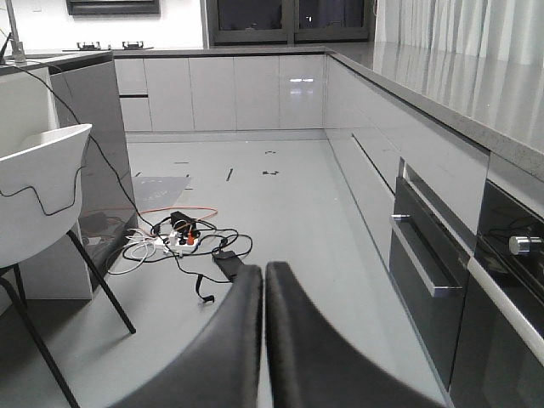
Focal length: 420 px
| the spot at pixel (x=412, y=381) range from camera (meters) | 1.3 |
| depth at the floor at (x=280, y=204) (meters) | 2.5 |
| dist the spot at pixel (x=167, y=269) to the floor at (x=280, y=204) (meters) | 0.9 |
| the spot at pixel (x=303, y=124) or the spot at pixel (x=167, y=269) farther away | spot at pixel (x=303, y=124) |
